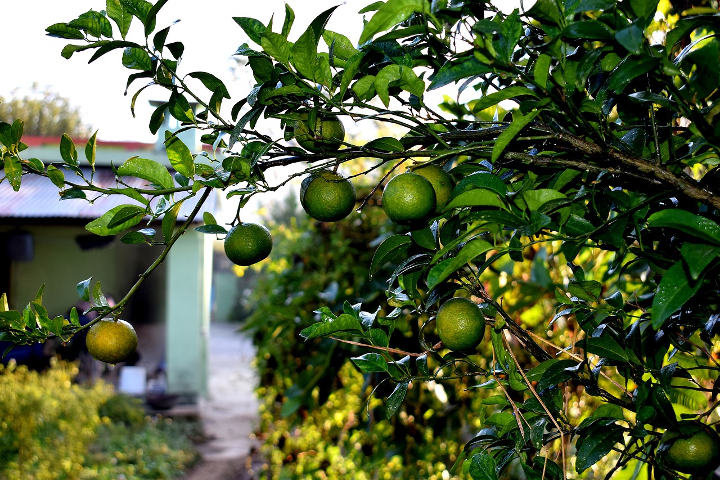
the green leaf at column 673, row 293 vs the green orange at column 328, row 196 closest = green leaf
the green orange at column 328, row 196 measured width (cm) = 6
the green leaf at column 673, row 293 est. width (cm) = 3
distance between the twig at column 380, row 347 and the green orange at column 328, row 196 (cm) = 20
